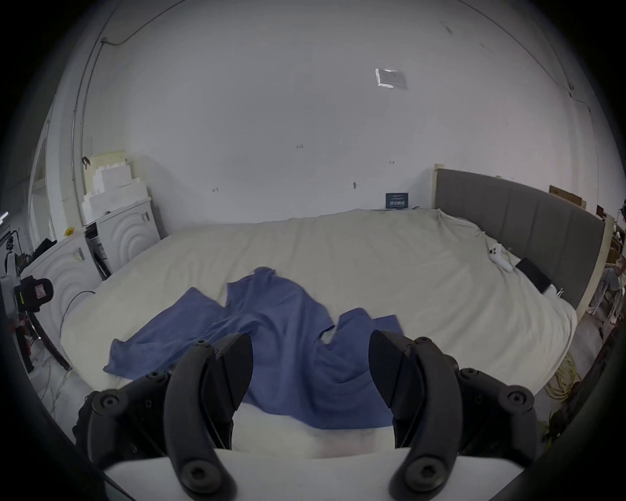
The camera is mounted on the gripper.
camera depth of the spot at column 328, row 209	1.254 m
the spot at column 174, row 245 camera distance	0.921 m
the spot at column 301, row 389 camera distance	0.247 m
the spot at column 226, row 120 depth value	0.973 m
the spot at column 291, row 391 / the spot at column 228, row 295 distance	0.338 m
